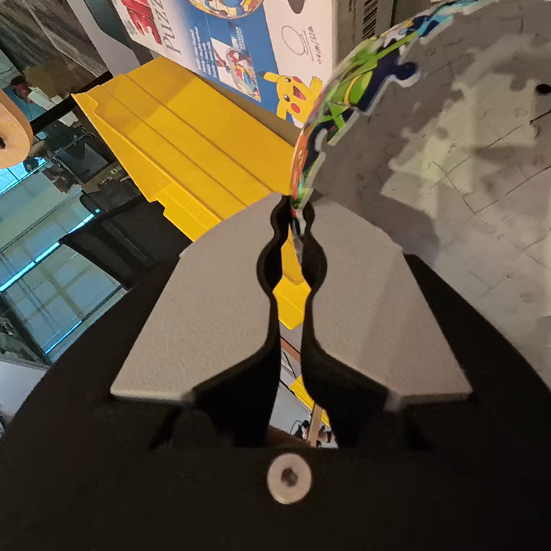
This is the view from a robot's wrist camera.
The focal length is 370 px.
Query: When you look at this picture and think about how far things are from the camera, which would you say is nearer, pixel 227,205 or pixel 497,379? Use a full sentence.
Result: Of pixel 227,205 and pixel 497,379, the lower depth value goes to pixel 497,379.
Query: Report the depth value at pixel 119,317. Use a full sentence.
Result: Measured from the camera, pixel 119,317 is 0.081 metres away.
Query: how far away is pixel 489,142 from the camera in this shot
Use a full sentence.
Result: The camera is separated from pixel 489,142 by 0.156 metres.
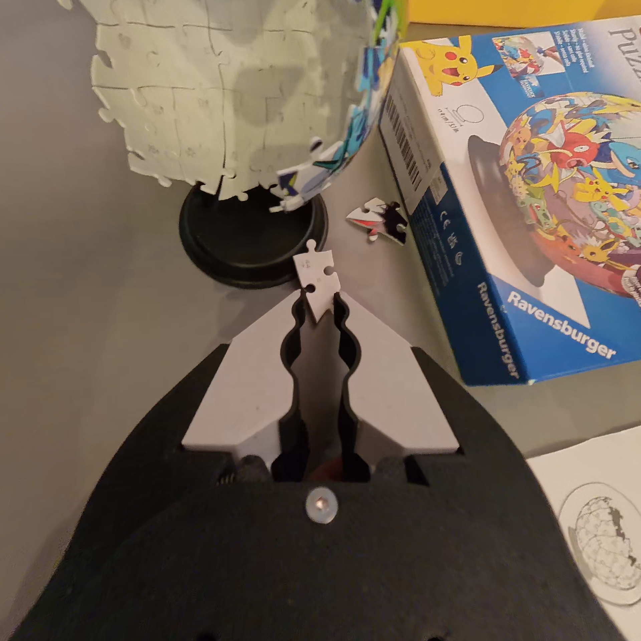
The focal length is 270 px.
Query: When you look at this picture and think about how far things are from the camera, which would you say is nearer, pixel 454,301 or pixel 543,264? Use a full sentence.
Result: Of pixel 454,301 and pixel 543,264, the lower depth value goes to pixel 543,264.
Query: Report the depth value at pixel 357,189. Use a full sentence.
Result: Measured from the camera, pixel 357,189 is 0.182 metres away.
Query: how far away is pixel 32,152 from the camera in this shot
Use a full sentence.
Result: The camera is separated from pixel 32,152 by 0.172 metres.
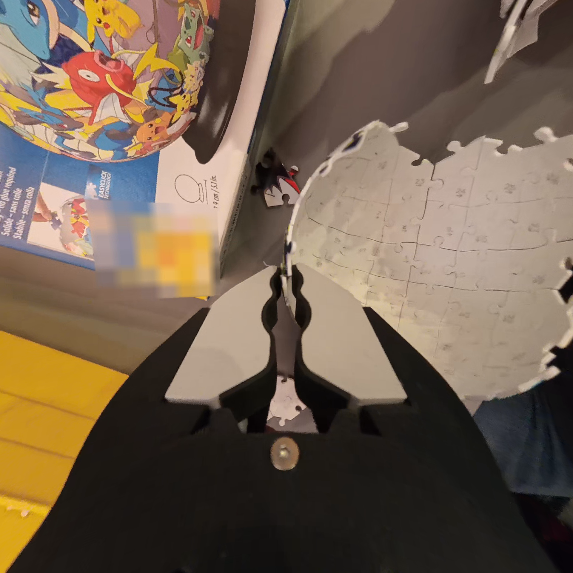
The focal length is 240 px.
Query: When you look at this picture and think about how far things are from the camera, which would you say is nearer, pixel 557,189 or pixel 389,23? Use a full sentence.
Result: Of pixel 557,189 and pixel 389,23, the lower depth value goes to pixel 557,189.
Query: Report the depth value at pixel 374,487. Use a full sentence.
Result: Measured from the camera, pixel 374,487 is 0.044 metres away.
Query: how far away is pixel 489,292 from the camera in this shot
Use a full sentence.
Result: The camera is separated from pixel 489,292 by 0.127 metres.
